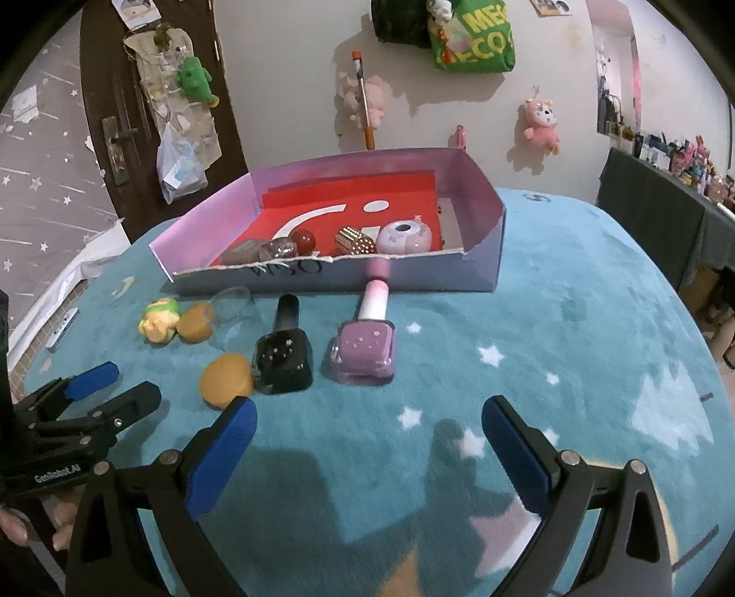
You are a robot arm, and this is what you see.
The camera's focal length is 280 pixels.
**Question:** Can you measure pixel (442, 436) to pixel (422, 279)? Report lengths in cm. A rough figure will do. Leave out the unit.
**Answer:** 11

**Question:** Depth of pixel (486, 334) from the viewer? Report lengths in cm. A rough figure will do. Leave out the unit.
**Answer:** 17

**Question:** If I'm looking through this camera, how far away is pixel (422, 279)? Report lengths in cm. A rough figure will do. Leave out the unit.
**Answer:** 20

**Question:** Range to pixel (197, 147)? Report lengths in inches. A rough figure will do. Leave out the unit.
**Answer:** 33

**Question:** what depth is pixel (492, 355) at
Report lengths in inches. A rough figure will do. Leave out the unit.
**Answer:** 6

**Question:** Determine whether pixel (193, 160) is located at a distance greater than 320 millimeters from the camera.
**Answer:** yes

